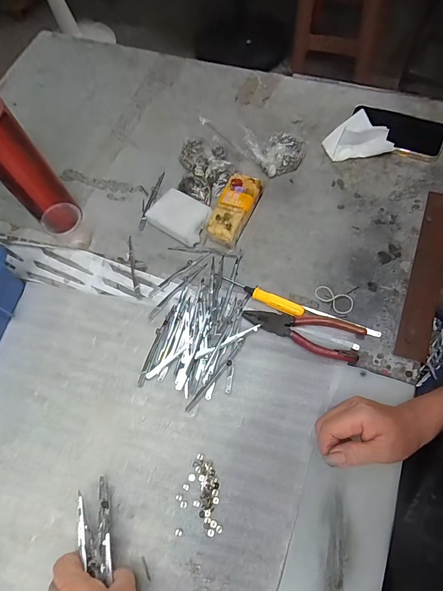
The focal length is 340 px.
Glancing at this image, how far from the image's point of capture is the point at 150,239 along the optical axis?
0.523 meters

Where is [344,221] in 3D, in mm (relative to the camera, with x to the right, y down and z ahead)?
(176, -102, 485)

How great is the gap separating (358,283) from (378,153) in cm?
21.5

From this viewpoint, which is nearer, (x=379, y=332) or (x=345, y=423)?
(x=345, y=423)

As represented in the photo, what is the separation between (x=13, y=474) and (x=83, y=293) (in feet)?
0.762

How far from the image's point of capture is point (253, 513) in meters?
0.332

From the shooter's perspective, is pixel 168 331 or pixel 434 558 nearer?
pixel 434 558

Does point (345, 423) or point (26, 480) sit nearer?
point (345, 423)

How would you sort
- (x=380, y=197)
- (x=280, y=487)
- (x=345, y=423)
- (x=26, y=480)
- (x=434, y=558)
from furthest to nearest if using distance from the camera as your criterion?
(x=380, y=197), (x=26, y=480), (x=280, y=487), (x=345, y=423), (x=434, y=558)

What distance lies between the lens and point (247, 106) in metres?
0.621

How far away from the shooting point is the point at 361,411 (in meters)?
0.287

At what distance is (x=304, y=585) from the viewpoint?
288 millimetres

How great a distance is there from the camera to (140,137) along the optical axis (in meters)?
0.621

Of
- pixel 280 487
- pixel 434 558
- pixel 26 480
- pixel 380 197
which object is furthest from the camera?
pixel 380 197

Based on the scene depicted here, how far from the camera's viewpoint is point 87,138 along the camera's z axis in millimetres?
629

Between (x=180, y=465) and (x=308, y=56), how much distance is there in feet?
5.358

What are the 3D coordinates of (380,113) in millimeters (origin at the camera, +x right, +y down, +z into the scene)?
(245, -272, 539)

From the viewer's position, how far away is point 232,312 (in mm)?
436

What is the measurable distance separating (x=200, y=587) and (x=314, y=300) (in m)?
0.341

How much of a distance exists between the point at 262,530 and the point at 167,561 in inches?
4.00

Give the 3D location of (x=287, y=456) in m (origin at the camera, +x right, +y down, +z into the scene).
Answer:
(0.072, 0.176, 0.347)

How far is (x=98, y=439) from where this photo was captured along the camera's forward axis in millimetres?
397

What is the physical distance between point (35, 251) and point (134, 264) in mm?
146
